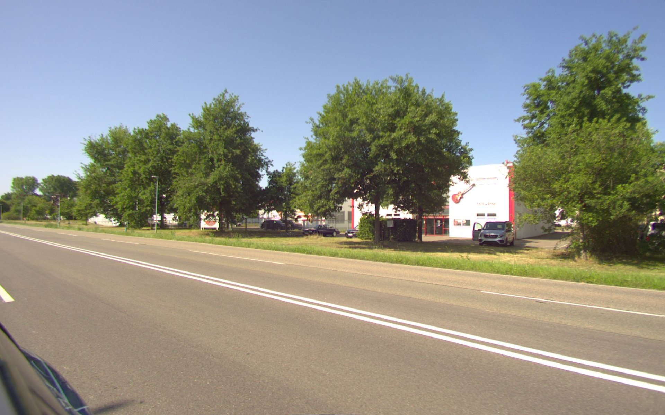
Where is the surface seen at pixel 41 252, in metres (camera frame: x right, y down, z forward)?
(-11.98, 1.87, 14.48)

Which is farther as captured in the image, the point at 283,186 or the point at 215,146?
the point at 283,186

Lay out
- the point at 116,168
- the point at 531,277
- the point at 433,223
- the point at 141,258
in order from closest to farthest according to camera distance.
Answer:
the point at 531,277 → the point at 141,258 → the point at 433,223 → the point at 116,168

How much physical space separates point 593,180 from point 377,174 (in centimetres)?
1115

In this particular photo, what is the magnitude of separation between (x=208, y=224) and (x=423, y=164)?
84.9ft

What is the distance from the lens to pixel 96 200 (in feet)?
172

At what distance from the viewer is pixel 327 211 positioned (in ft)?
65.1

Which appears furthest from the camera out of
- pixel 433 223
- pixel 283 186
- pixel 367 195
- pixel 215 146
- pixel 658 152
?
pixel 433 223

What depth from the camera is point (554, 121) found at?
21.0 meters

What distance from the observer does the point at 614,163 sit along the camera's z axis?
14.2 m

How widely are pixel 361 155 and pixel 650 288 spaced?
15.0m

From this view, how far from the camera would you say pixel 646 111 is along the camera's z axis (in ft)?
67.2

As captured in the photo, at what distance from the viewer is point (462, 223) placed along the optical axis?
125 ft

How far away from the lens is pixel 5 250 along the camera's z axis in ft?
51.1

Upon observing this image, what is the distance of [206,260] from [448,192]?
22.3 metres

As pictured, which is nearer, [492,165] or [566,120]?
[566,120]

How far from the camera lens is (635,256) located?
17.3 m

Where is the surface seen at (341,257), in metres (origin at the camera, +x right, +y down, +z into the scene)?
(0.56, 1.94, 13.54)

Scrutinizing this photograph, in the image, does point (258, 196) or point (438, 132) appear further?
point (258, 196)

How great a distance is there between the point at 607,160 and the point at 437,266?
9565 mm

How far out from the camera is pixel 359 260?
12737 millimetres

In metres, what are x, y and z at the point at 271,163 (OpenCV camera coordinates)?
(-6.23, -4.67, 38.51)

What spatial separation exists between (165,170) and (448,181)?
120 feet
